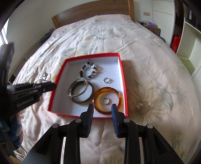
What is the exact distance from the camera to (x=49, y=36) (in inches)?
49.45

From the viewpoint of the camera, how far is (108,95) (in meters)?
0.210

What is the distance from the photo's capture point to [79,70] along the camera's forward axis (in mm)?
272

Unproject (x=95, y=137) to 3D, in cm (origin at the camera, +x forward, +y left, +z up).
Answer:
(14.7, 1.5, -11.7)

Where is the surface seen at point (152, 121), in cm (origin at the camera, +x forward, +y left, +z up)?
(14.4, -12.2, -8.6)

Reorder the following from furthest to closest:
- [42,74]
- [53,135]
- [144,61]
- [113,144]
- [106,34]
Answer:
[106,34]
[42,74]
[144,61]
[113,144]
[53,135]

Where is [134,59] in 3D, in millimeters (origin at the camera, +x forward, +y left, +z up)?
(255, -119, 96)

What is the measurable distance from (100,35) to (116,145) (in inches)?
23.34

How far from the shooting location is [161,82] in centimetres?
18.6

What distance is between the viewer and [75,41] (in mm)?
484

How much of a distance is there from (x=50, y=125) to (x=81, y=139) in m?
0.114

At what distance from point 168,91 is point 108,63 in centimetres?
22.3

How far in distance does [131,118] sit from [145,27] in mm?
1647

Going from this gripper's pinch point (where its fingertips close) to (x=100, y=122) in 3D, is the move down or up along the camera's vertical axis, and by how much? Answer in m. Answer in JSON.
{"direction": "down", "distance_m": 0.050}

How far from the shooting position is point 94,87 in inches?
9.01

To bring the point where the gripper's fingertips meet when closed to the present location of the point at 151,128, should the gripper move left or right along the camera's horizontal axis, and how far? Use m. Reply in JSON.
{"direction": "right", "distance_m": 0.050}

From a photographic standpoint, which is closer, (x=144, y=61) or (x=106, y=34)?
(x=144, y=61)

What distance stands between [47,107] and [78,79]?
0.157m

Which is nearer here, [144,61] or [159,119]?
[159,119]

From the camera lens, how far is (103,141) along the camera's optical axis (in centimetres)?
14.0

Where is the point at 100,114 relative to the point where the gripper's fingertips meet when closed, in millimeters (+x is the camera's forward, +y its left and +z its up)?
(55, 7, -34)

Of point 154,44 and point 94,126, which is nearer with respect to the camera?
point 94,126

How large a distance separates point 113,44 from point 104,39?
0.361 ft

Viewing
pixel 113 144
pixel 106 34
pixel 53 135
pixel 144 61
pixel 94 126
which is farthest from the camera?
pixel 106 34

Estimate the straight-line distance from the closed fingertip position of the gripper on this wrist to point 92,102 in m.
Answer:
0.080

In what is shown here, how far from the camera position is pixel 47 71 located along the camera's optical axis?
1.129 feet

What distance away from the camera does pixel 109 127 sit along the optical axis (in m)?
0.161
